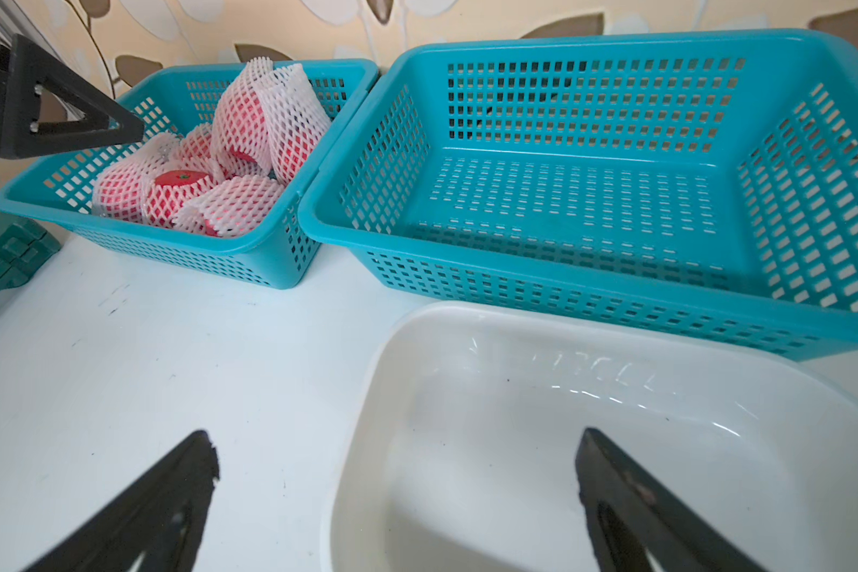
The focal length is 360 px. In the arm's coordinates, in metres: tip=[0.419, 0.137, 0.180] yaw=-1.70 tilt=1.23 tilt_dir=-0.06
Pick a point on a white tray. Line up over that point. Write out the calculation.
White tray: pixel (490, 383)
Where the gripper would land: (444, 542)
Error right in the picture ≈ 0.042 m
Error up in the picture ≈ 0.084 m
Picture right, in the arm's axes = (cos(yaw), sin(yaw)) = (cos(-1.70), sin(-1.70)) = (-0.129, -0.992)
Picture up, in the arm's axes = (-sin(yaw), cos(yaw)) = (0.992, -0.129)
Move = error right × picture right + error up × picture up = 0.042 × (-0.129, -0.992) + 0.084 × (0.992, -0.129) = (0.078, -0.052) m
Goal = tip + move = (0.419, 0.137) + (0.078, -0.052) = (0.497, 0.085) m
Length of the move = √(0.078² + (-0.052)²) = 0.094 m
Already lined up (within 0.02 m)? 0.094 ≥ 0.02, so no
